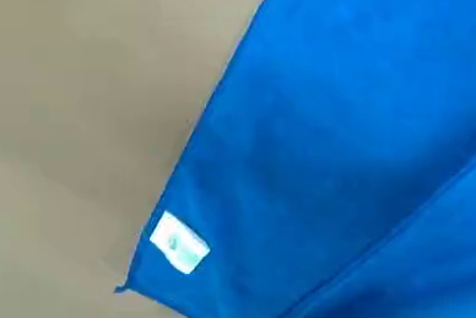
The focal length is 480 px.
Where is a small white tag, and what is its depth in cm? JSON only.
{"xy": [178, 244], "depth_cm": 28.0}
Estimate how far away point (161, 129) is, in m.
0.26
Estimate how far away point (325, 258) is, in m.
0.27
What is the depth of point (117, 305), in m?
0.31
